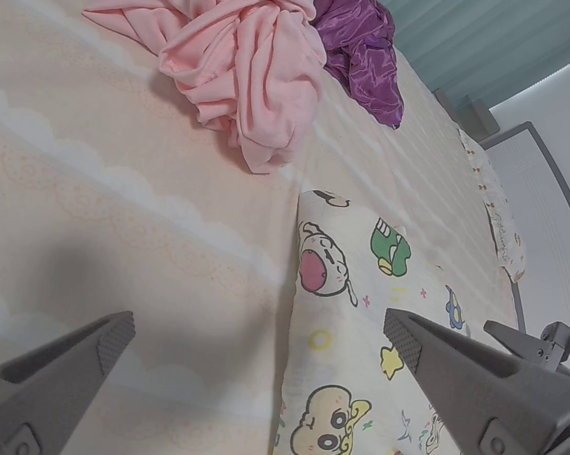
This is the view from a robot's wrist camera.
I'd like the distance from the camera to the surface at x=419, y=60. (in inches) Round it.
53 inches
I'd like the distance from the camera to the surface at x=259, y=82. (in inches) Round it.
5 inches
I'd like the distance from the camera to the surface at x=341, y=212. (in inches) Round it.
7 inches
